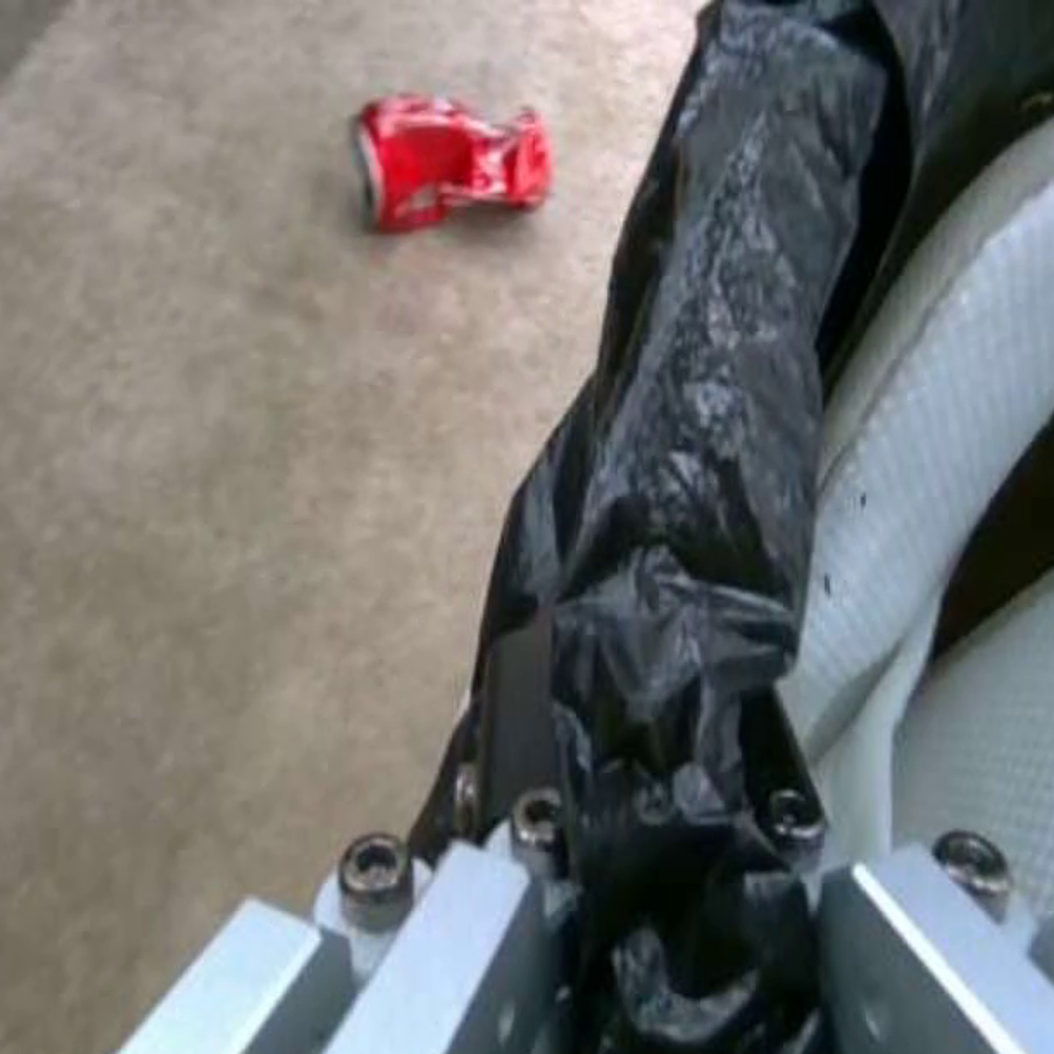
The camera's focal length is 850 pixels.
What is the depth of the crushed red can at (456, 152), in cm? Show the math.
Real size ≈ 12.5 cm
Edges: (363, 169), (546, 137)
Size in pixels = √((546 − 363)² + (169 − 137)²) = 186 px
Distance = focal length × real size / size in pixels = 850 × 12.5 / 186 = 57.1 cm
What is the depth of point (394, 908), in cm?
9.3
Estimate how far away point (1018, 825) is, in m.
0.163
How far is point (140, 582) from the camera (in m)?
0.450
